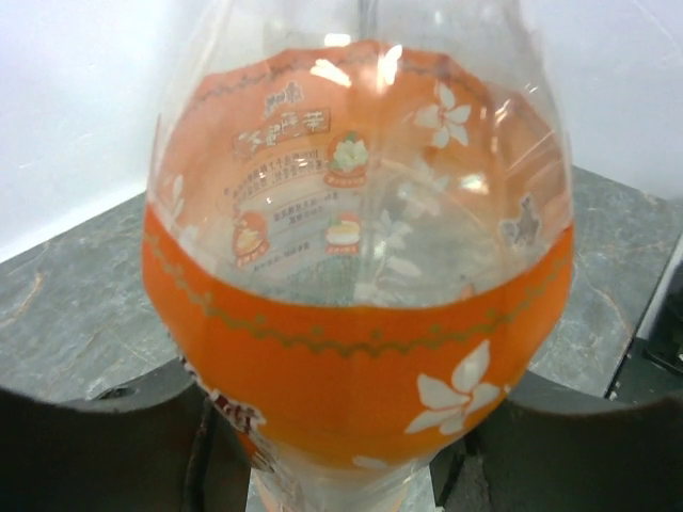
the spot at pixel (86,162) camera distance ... 25 inches.
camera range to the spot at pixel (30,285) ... 22 inches.
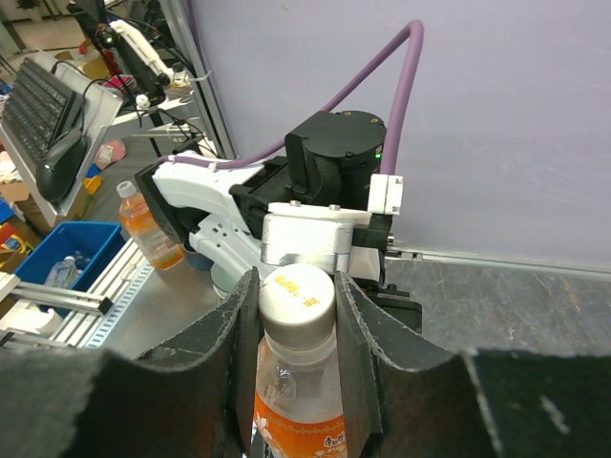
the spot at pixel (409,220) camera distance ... 30 inches.
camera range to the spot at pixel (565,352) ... 22 inches.
